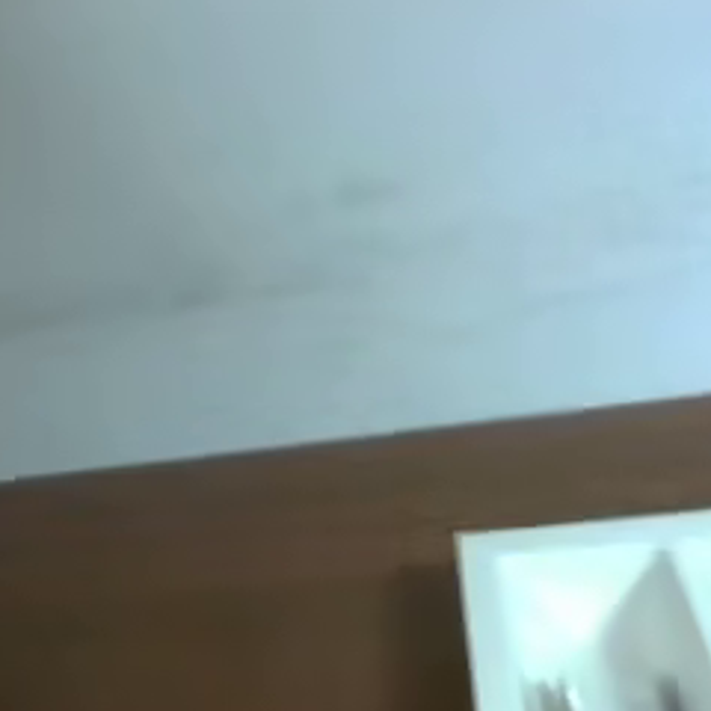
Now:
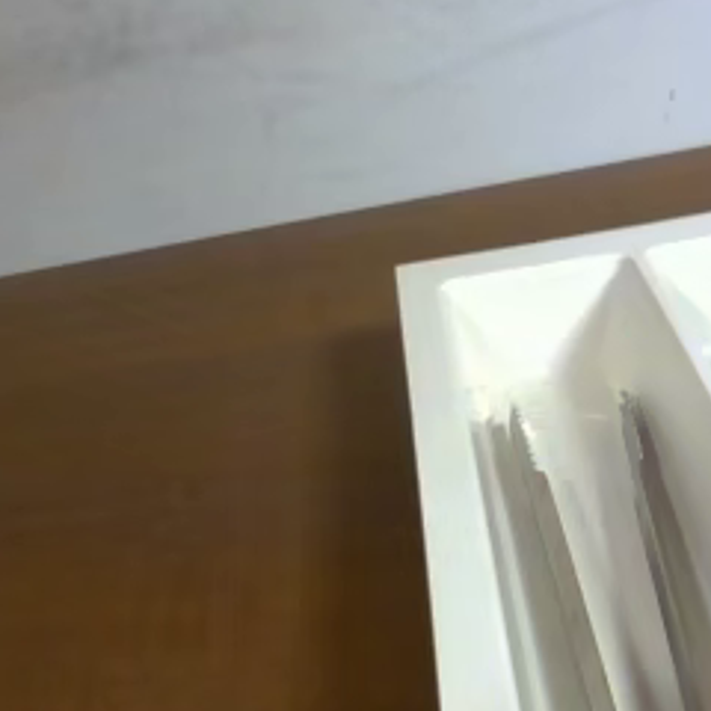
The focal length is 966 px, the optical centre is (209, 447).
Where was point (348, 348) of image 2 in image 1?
[410, 584]
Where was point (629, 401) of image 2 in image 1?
[664, 684]
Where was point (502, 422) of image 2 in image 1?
[551, 688]
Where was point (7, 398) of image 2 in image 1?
[99, 610]
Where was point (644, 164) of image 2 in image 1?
[674, 407]
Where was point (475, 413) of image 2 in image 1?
[527, 675]
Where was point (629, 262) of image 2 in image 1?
[662, 552]
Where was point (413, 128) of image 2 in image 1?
[465, 365]
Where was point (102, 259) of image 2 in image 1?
[177, 460]
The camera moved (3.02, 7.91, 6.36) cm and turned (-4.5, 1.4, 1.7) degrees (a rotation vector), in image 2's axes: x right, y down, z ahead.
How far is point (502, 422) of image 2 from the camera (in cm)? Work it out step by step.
In image 1: (551, 688)
Lens distortion: small
With the camera's turn undone = (551, 688) rotated by (4.5, -1.4, -1.7) degrees = (525, 598)
Parallax in y = 598 - 422 = 176 px
Pixels from centre = 598 - 447 = 151 px
Depth = (focal length * move down - pixels from centre * move ahead) / parallax = (966 * 7.91 - 151 * 6.36) / 176 = (7641.06 - 960.36) / 176 = 6680.7 / 176 = 38.0 cm
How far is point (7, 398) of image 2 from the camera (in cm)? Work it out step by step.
In image 1: (99, 610)
Lens distortion: small
With the camera's turn undone = (99, 610) rotated by (4.5, -1.4, -1.7) degrees = (80, 537)
Parallax in y = 537 - 398 = 139 px
Pixels from centre = 537 - 447 = 90 px
Depth = (focal length * move down - pixels from centre * move ahead) / parallax = (966 * 7.91 - 90 * 6.36) / 139 = (7641.06 - 572.4) / 139 = 7068.66 / 139 = 50.9 cm
